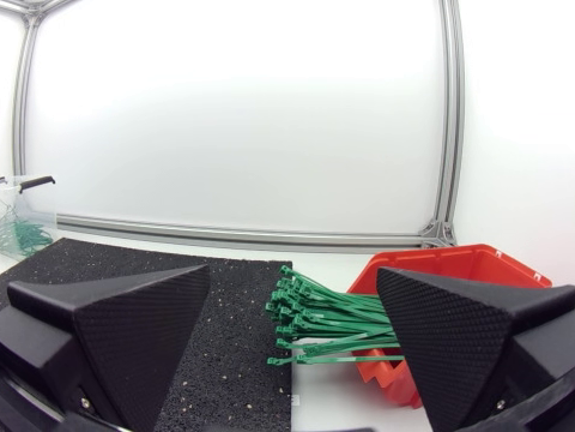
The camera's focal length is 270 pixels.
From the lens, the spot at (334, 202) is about 63 centimetres away.
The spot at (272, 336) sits 32 centimetres from the camera.
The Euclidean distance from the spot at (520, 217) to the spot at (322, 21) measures 59 centimetres.
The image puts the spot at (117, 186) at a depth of 64 centimetres.
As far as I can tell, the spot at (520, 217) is 35 centimetres from the camera.
